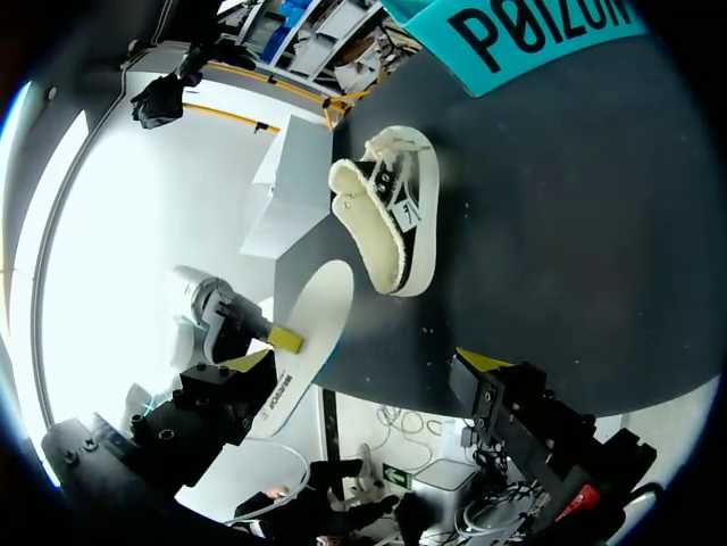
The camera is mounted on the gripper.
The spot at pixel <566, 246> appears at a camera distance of 0.166 meters.
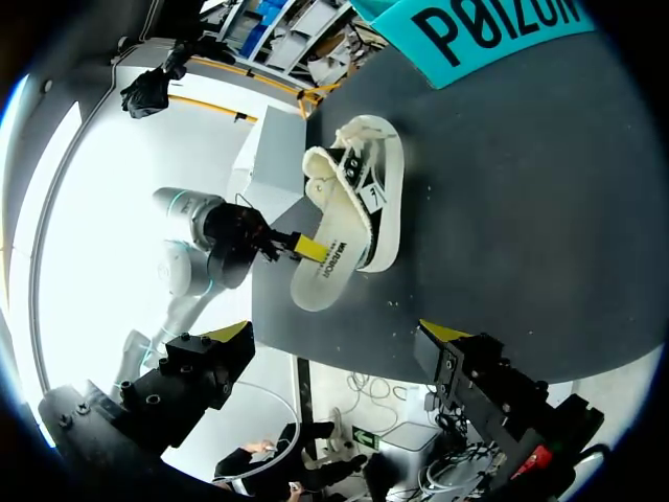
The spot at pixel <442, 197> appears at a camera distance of 0.247 meters.
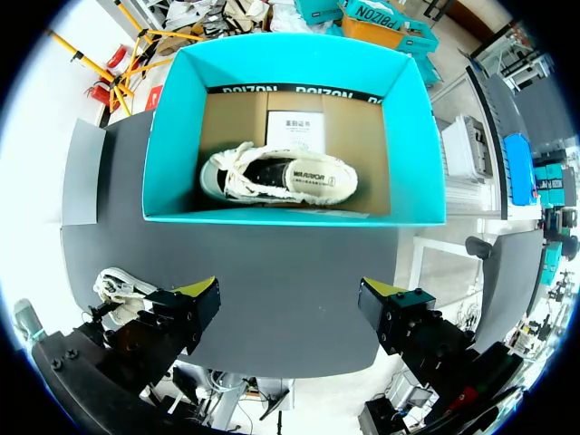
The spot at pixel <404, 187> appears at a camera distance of 0.296 meters.
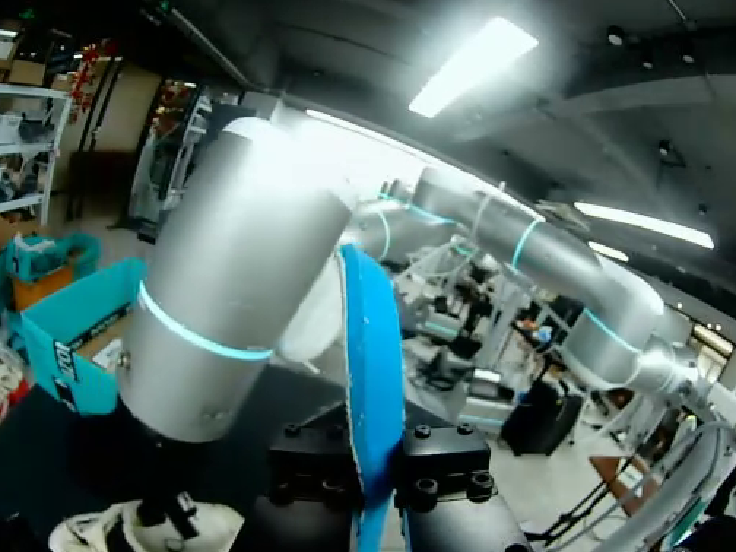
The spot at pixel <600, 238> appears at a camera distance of 4.752 meters.
